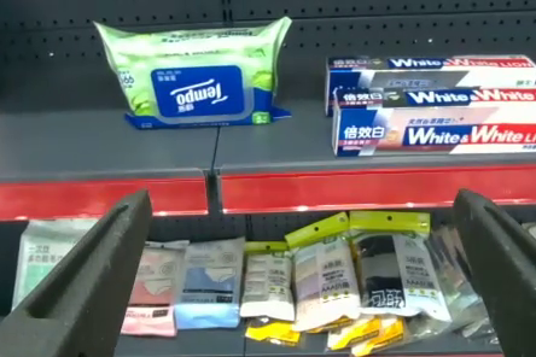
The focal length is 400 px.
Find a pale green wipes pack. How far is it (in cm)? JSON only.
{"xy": [196, 70], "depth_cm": 40.2}
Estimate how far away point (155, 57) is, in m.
0.394
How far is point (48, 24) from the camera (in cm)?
56.7
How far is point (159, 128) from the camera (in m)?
0.453
